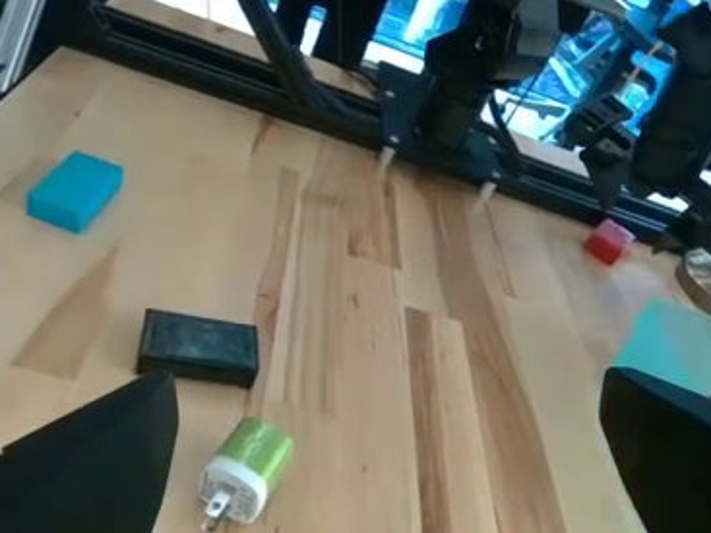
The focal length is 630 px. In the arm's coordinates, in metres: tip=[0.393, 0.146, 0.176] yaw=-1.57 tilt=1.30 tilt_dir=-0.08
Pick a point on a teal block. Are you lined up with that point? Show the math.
Teal block: pixel (70, 196)
Going straight down, the gripper lands: below the picture
Offset right in the picture: about -0.140 m
Offset up in the picture: about 0.261 m
Picture right, in the arm's axes = (cos(yaw), sin(yaw)) = (cos(-1.57), sin(-1.57)) = (0.001, -1.000)
Picture up, in the arm's axes = (-sin(yaw), cos(yaw)) = (1.000, 0.001)
Move = offset right * picture right + offset up * picture up = -0.140 * (0.001, -1.000) + 0.261 * (1.000, 0.001) = (0.261, 0.140) m
New position = tip + move = (0.393, 0.146) + (0.261, 0.140) = (0.654, 0.286) m
Distance to move = sqrt(0.261^2 + 0.140^2) = 0.296 m
Lined up (within 0.02 m)? 0.296 >= 0.02, so no
